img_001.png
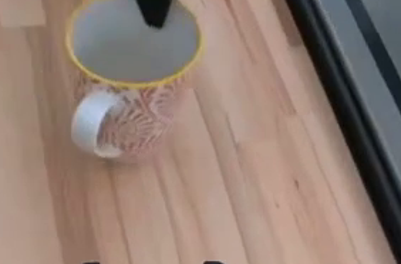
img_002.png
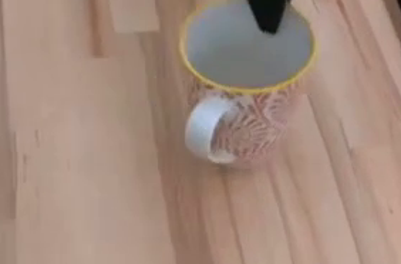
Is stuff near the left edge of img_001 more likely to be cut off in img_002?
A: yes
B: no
B
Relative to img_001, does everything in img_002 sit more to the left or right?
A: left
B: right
B
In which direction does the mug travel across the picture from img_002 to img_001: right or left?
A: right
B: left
B
